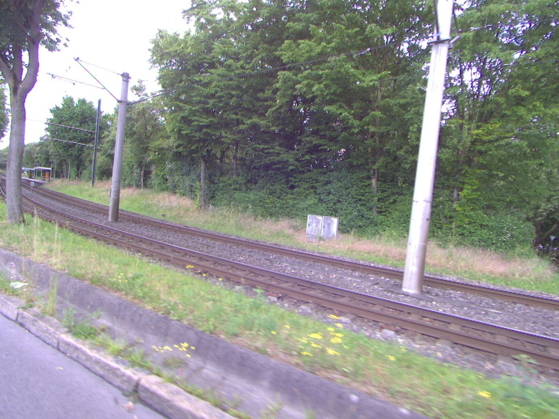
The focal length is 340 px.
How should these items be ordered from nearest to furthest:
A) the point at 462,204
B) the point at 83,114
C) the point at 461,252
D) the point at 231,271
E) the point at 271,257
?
1. the point at 231,271
2. the point at 271,257
3. the point at 461,252
4. the point at 462,204
5. the point at 83,114

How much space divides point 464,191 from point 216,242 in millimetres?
11172

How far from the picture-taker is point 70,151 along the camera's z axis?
50.8 m

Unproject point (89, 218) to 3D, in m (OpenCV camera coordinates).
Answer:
(-9.72, 0.42, 17.34)

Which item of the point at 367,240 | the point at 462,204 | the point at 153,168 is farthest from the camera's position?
the point at 153,168

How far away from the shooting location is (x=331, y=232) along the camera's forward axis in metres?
16.8

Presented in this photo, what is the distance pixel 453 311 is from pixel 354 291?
1.93 metres

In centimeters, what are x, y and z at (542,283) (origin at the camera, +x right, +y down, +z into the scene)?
(796, 216, 1065)

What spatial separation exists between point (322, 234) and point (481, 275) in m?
7.22

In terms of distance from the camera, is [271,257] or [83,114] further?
[83,114]

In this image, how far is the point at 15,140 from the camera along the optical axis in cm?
778

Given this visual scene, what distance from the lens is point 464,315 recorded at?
661 cm

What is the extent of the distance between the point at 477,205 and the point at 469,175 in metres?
1.36

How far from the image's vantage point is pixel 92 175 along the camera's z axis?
48.7 meters

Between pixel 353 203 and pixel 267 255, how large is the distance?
29.2 ft

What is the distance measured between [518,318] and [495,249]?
9.59 meters

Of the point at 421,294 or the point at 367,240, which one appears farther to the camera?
the point at 367,240

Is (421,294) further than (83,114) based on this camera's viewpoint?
No

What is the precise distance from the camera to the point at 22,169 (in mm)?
8099

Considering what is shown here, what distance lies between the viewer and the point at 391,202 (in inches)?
690

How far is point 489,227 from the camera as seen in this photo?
15122mm

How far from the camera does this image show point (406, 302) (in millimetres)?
7096

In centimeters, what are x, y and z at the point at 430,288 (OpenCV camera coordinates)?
(369, 187, 848)
